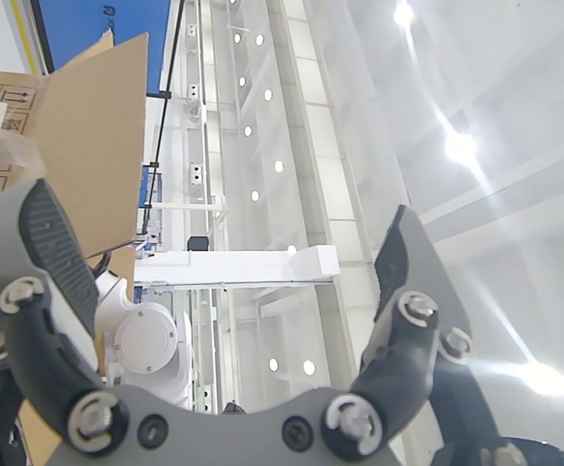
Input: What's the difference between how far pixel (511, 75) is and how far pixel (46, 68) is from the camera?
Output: 3.5 feet more distance.
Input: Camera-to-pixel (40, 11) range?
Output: It's about 6.6 feet away.
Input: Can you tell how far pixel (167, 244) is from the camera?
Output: It's roughly 21.7 feet from the lens.
